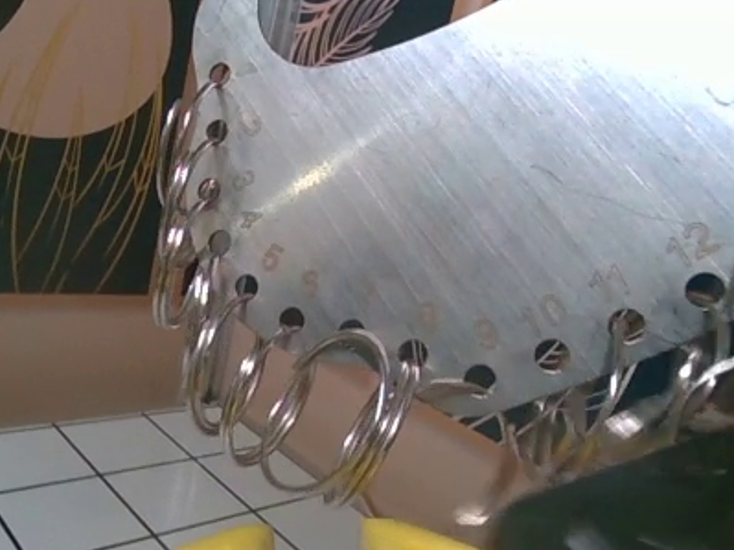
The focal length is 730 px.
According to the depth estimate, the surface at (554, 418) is 10.1 cm from the camera.
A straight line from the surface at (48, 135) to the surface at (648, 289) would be 71.5 cm long.
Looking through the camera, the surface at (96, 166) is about 74.2 cm away.
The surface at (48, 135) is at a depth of 69.9 cm.
